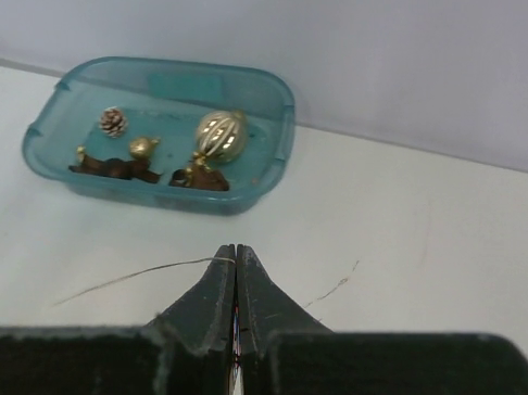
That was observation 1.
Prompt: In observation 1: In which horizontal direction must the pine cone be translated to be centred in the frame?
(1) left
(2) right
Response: 2

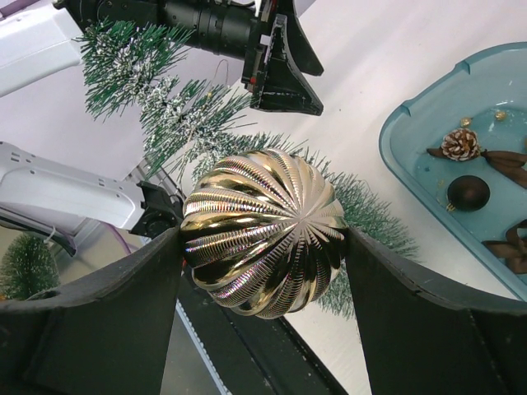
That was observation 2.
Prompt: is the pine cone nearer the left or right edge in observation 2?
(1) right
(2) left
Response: 1

